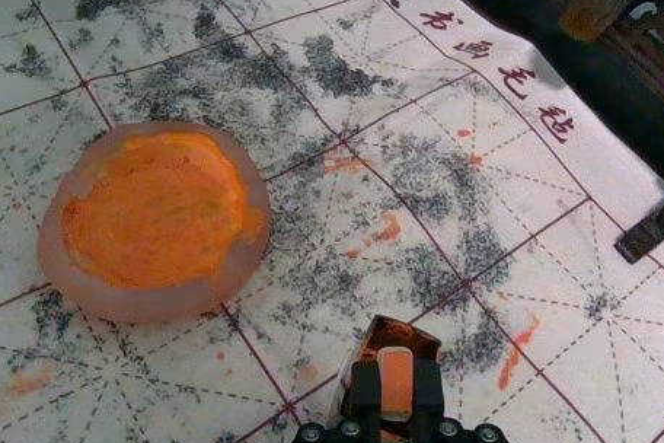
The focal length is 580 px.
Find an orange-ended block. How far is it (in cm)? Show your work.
Position in the image: (396, 378)
Edge pixels: (394, 347), (394, 420)
Apparent size = 420 - 347 = 73 px
Physical size ≈ 1.9 cm
Distance = focal length × physical size / apparent size = 580 × 1.9 / 73 = 15.1 cm
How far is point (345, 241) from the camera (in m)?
0.269
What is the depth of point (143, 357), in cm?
22.6
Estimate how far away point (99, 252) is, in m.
0.233
